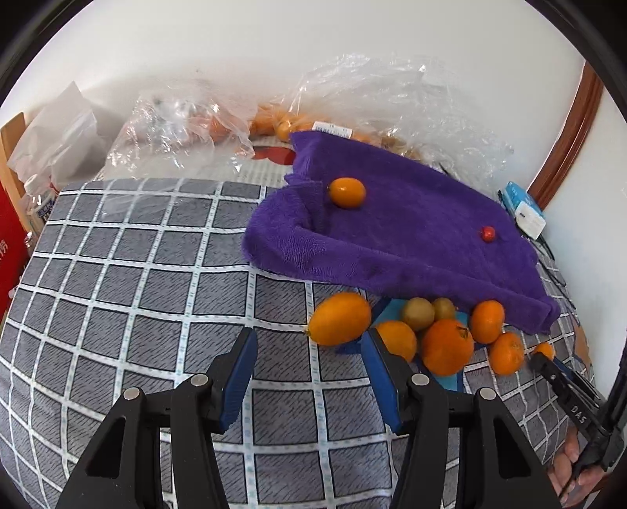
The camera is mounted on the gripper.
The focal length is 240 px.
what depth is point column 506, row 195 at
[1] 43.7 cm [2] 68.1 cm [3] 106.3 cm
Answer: 1
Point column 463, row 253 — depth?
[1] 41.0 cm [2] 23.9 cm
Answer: 2
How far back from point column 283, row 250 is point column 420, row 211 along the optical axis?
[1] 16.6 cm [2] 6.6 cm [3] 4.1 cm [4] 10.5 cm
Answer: 4
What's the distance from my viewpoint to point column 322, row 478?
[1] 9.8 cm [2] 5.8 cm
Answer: 1
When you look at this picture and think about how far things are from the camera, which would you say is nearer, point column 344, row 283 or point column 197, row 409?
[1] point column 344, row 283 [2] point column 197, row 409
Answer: 2
